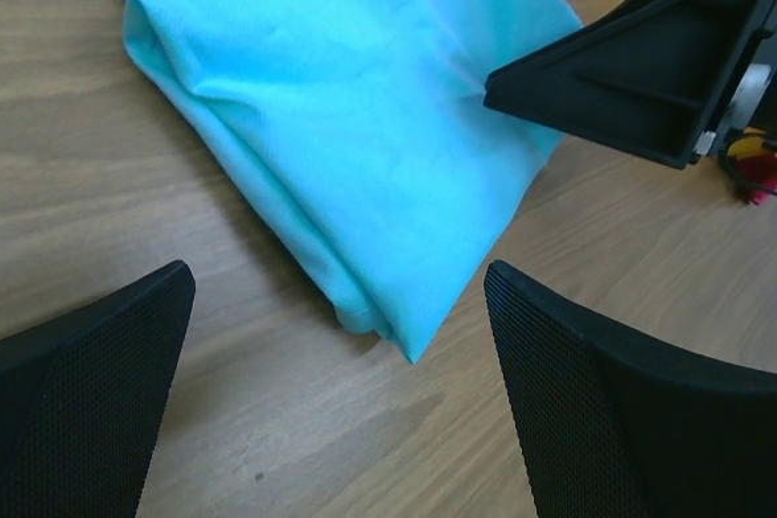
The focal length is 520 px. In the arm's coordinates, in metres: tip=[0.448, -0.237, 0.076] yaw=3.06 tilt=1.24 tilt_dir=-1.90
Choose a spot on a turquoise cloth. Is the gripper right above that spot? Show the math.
Turquoise cloth: at (325, 25)
Spot straight below the gripper: (252, 293)
Offset right in the image ≈ 0.013 m
Offset up in the image ≈ 0.103 m
Image right, in the arm's axes = (cos(yaw), sin(yaw)) = (cos(3.06), sin(3.06)) = (-0.997, 0.082)
Image up, in the arm's axes = (-sin(yaw), cos(yaw)) = (-0.082, -0.997)
Move = offset right · image right + offset up · image up = 0.013 · (-0.997, 0.082) + 0.103 · (-0.082, -0.997) = (-0.021, -0.102) m
Goal = tip + move = (0.448, -0.237) + (-0.021, -0.102) = (0.427, -0.339) m
Distance to move = √((-0.021)² + (-0.102)²) = 0.104 m
Lined up (within 0.02 m)? 0.104 ≥ 0.02, so no
